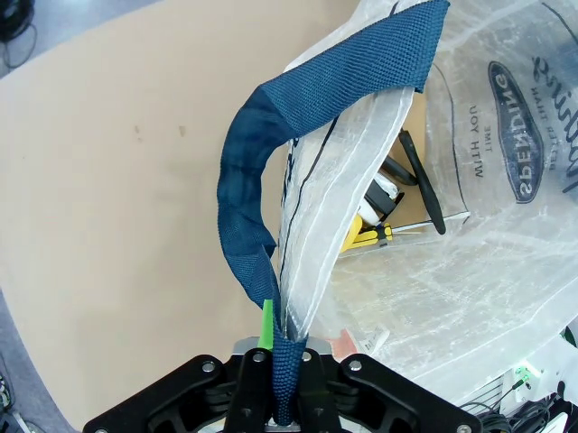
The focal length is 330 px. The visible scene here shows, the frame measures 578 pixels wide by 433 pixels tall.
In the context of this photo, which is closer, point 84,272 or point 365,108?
point 365,108

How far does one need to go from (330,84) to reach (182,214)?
322 mm

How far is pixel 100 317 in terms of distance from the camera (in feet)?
1.279

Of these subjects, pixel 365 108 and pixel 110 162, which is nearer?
pixel 365 108

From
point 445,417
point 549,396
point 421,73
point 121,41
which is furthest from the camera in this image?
point 549,396

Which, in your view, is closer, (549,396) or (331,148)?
(331,148)

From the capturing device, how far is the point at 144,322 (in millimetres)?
400

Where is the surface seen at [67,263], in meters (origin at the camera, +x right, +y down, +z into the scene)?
(-0.316, 0.041, 0.374)

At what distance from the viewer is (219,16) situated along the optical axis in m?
0.353

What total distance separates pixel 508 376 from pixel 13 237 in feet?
3.571

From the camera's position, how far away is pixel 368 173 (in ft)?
0.346

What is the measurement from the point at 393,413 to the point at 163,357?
16.13 inches

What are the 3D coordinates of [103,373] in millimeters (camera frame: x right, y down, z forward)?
(-288, 209, 400)

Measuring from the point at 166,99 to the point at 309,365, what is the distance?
37.7cm

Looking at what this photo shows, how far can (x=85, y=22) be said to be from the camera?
32.5 cm

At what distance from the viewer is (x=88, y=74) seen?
0.342 meters

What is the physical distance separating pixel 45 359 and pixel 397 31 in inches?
23.02

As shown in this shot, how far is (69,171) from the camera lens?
1.177 feet

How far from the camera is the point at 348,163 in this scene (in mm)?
110

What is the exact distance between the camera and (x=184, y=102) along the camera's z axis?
36.8cm

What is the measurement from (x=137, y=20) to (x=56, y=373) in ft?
1.783

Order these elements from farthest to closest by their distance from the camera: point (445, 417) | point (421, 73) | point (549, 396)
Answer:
point (549, 396) → point (421, 73) → point (445, 417)

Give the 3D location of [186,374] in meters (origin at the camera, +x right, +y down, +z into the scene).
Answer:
(-0.034, 0.044, 0.092)
